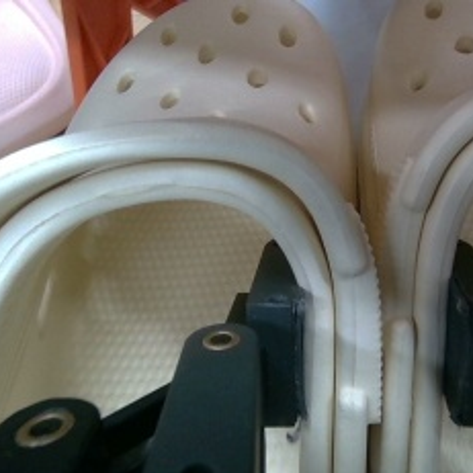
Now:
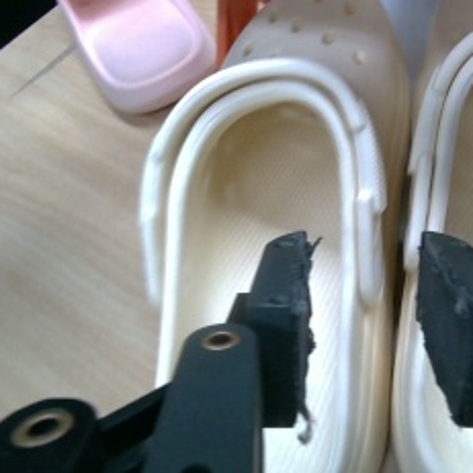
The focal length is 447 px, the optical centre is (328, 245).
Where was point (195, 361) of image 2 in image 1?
on the gripper
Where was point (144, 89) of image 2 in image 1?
out of view
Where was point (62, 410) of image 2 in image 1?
on the gripper
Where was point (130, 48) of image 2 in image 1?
out of view
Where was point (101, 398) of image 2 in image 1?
out of view
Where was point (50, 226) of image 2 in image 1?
out of view
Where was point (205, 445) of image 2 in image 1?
on the gripper
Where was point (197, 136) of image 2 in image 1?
out of view
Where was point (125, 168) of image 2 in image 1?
out of view
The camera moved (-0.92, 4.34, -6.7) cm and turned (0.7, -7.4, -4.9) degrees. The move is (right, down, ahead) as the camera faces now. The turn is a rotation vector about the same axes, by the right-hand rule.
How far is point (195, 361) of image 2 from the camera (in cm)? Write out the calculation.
Same point in image 1: it moves with the camera, so can't triangulate
Depth ≈ 6.6 cm
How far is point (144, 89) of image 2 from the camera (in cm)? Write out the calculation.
Same point in image 1: out of view, so can't triangulate
Depth ≈ 29.8 cm
